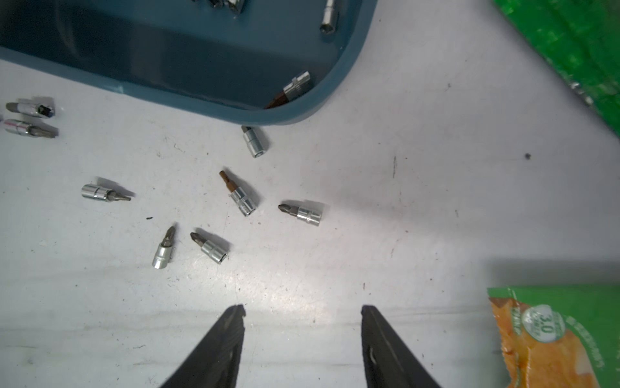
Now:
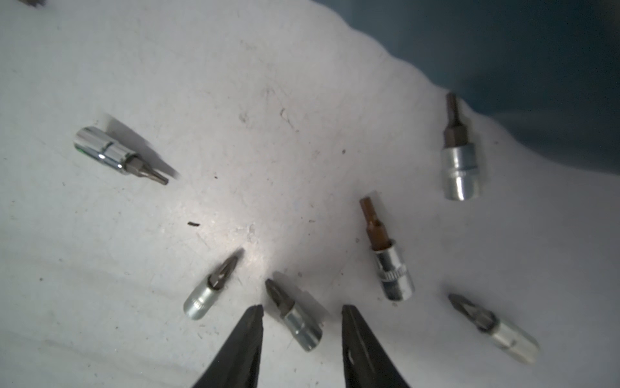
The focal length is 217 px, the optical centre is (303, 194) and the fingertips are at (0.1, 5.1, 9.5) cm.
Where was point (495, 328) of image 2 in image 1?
[297, 212]
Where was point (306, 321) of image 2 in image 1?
[215, 247]
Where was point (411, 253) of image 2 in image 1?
[256, 191]
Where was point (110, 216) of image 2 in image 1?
[107, 231]
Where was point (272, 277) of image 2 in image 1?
[194, 231]
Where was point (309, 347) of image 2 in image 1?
[219, 261]
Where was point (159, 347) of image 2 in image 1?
[149, 303]
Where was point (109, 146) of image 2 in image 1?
[98, 189]
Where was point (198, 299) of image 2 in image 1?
[159, 255]
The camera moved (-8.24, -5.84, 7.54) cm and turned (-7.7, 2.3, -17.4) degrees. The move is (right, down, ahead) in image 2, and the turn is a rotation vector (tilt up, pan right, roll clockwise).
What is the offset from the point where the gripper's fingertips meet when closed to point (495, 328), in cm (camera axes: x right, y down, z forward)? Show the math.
Match in image 1: (297, 212)
Lens distortion: small
With the camera's turn undone = (297, 212) rotated by (7.7, -2.3, 17.4) degrees = (288, 179)
Disparity in x = 288 - 495 = -207 px
Pixels from centre = 288 - 303 = -15 px
Depth = (focal length * move right - pixels from centre * move ahead) / disparity = (217 * (-8.24) - (-15) * 7.54) / (-207) = (-1788.08 - (-113.1)) / (-207) = -1674.98 / (-207) = 8.1 cm
Right of the camera ~ 7.2 cm
Down from the camera ~ 4.7 cm
From the fingertips = (right, down, depth) - fingertips = (7.2, 4.7, 8.1) - (0.1, 5.1, 9.5) = (7.1, -0.4, -1.4) cm
Between the fingers? no
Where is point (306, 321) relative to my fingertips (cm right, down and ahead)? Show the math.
Match in image 1: (215, 247)
Lens distortion: small
With the camera's turn undone = (215, 247) rotated by (7.7, -2.3, 17.4) degrees = (199, 188)
Disparity in y = 188 - 321 = -133 px
Pixels from centre = 188 - 194 = -6 px
Depth = (focal length * move down - pixels from centre * move ahead) / disparity = (217 * (-5.84) - (-6) * 7.54) / (-133) = (-1267.28 - (-45.24)) / (-133) = -1222.04 / (-133) = 9.2 cm
Right of the camera ~ 0.1 cm
Down from the camera ~ 5.0 cm
From the fingertips = (right, down, depth) - fingertips = (0.1, 5.0, 9.2) - (0.1, 5.1, 9.5) = (0.0, -0.1, -0.3) cm
Between the fingers? yes
